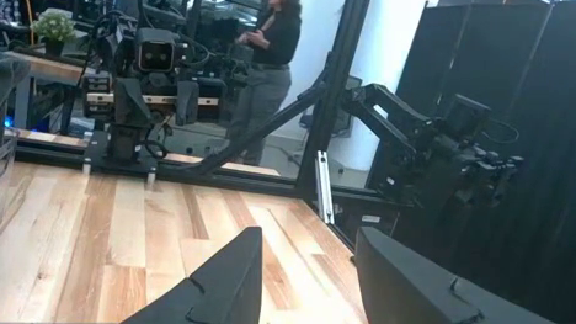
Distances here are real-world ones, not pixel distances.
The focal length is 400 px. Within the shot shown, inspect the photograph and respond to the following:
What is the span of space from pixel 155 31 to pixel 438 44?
9.131ft

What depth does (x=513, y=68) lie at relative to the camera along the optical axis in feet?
7.409

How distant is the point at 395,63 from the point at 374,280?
4.157 m

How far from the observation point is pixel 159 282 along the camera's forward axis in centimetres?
42.7

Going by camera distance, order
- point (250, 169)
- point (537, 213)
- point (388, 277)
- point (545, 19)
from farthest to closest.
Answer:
point (545, 19)
point (537, 213)
point (250, 169)
point (388, 277)

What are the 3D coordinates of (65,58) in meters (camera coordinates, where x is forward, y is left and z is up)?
(1.920, 1.084, 0.504)

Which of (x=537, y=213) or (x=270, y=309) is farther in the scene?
(x=537, y=213)

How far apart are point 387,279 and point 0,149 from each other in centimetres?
43.4

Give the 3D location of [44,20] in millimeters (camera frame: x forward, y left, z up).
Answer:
(1891, 1169, 680)

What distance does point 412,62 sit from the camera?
10.367 ft

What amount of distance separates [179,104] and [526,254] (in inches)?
77.11

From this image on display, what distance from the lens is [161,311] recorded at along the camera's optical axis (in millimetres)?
60

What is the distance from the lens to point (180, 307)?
0.062 m

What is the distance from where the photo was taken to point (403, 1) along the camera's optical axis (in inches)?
154.03

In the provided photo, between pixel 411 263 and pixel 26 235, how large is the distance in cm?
49.2

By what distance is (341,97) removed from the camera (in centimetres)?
79.2

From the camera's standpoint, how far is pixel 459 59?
2.682 metres

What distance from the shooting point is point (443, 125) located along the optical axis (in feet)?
2.847

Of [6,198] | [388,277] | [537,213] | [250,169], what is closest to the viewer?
[388,277]

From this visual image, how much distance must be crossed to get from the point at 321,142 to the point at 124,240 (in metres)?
0.443

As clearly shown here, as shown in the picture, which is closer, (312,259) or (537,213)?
(312,259)

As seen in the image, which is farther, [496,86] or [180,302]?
[496,86]

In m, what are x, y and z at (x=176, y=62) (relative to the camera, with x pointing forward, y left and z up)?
(0.547, 0.153, 0.136)
